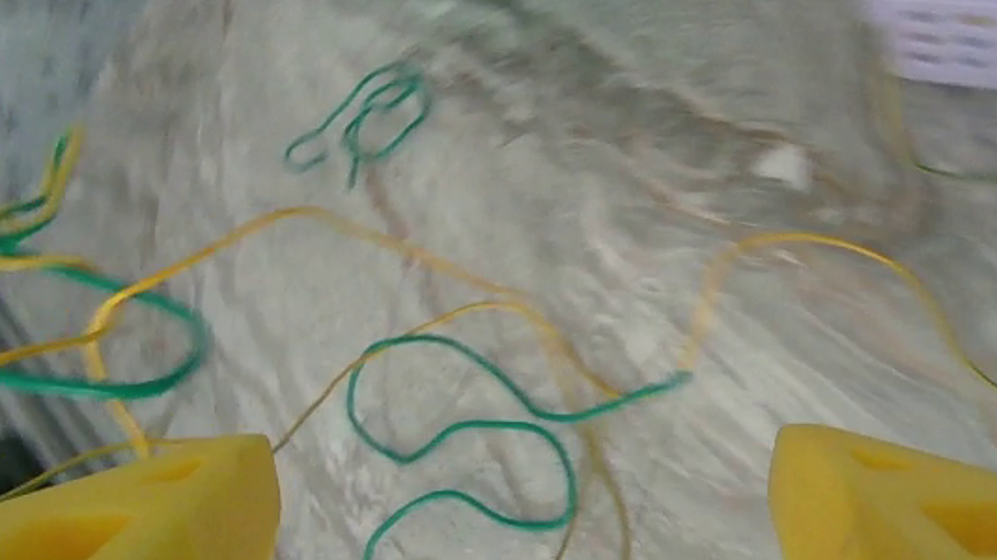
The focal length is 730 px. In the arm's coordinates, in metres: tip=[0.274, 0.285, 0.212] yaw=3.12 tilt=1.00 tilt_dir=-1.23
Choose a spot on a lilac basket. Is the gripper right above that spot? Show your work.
Lilac basket: at (990, 47)
Spot straight below the gripper: (798, 513)
Gap right in the image ≈ 0.090 m
Gap up in the image ≈ 0.131 m
Image right, in the arm's axes = (cos(yaw), sin(yaw)) = (cos(3.12), sin(3.12)) = (-1.000, 0.022)
Image up, in the arm's axes = (-sin(yaw), cos(yaw)) = (-0.022, -1.000)
Move = gap right × image right + gap up × image up = 0.090 × (-1.000, 0.022) + 0.131 × (-0.022, -1.000) = (-0.093, -0.129) m
New position = tip + move = (0.274, 0.285) + (-0.093, -0.129) = (0.181, 0.156) m
Length of the move = √((-0.093)² + (-0.129)²) = 0.159 m
Lined up (within 0.02 m)? 0.159 ≥ 0.02, so no
